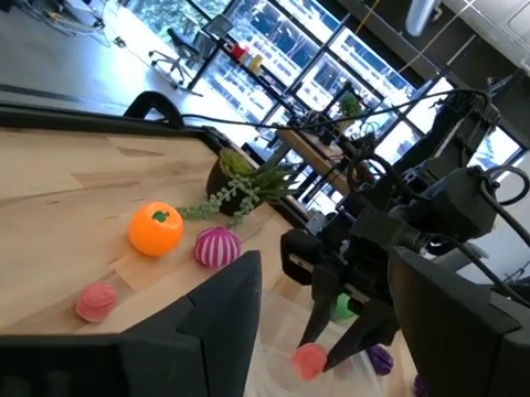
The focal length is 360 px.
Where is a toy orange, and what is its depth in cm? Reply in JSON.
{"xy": [156, 231], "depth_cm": 34.9}
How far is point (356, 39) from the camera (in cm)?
407.0
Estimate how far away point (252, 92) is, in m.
4.12
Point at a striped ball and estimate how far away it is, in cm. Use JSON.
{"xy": [216, 248], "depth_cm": 41.0}
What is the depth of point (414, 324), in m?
0.09
